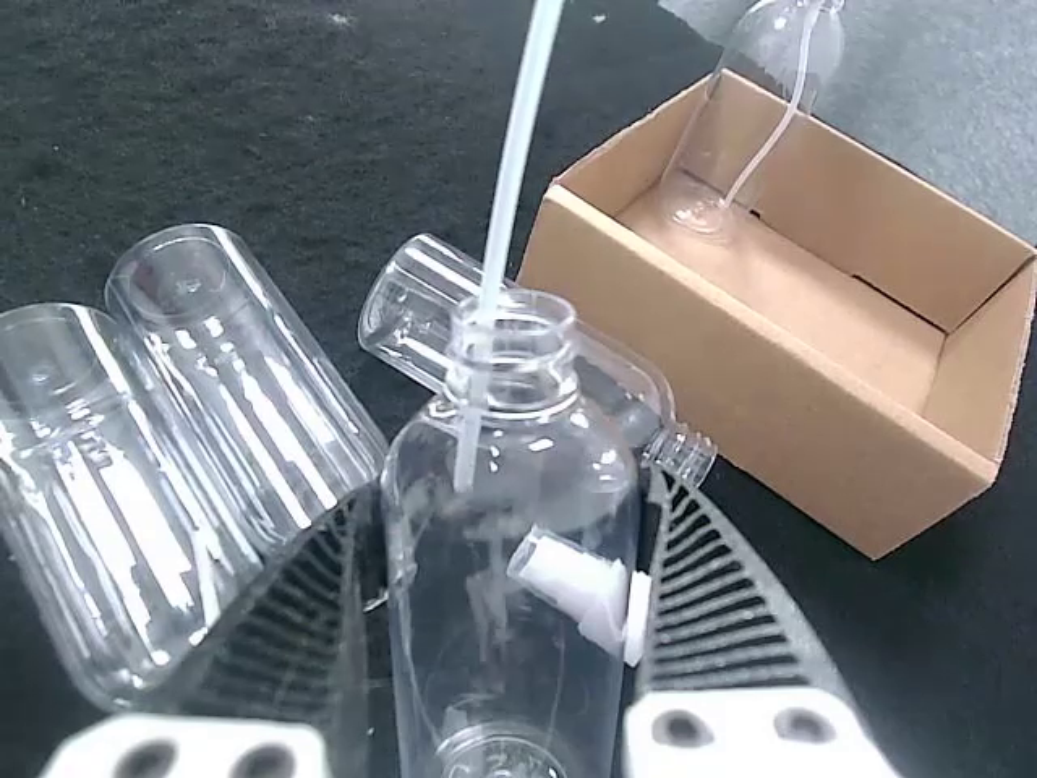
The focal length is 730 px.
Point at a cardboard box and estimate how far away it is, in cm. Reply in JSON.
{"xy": [844, 341], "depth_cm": 31.7}
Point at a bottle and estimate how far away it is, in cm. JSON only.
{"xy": [512, 559], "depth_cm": 12.0}
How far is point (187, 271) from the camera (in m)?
0.199
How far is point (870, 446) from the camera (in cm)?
21.7
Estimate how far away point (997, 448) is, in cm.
21.8
